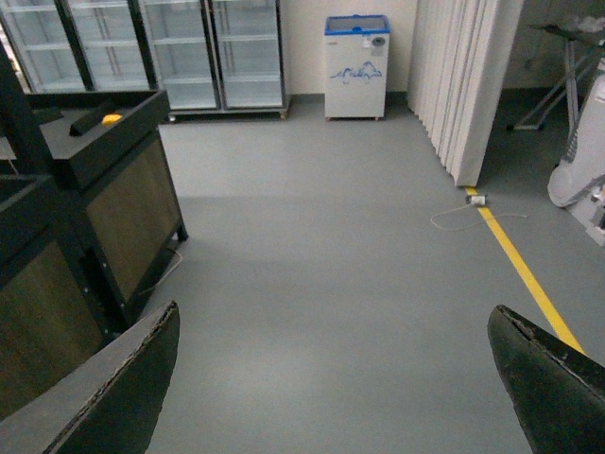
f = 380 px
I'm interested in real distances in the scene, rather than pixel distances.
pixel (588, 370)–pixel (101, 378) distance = 0.093 metres
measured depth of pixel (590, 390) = 0.069 metres
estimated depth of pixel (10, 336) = 0.822 metres
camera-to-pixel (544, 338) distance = 0.083 metres
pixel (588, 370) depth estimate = 0.073 metres
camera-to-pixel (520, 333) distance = 0.087 metres
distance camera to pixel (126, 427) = 0.075 metres
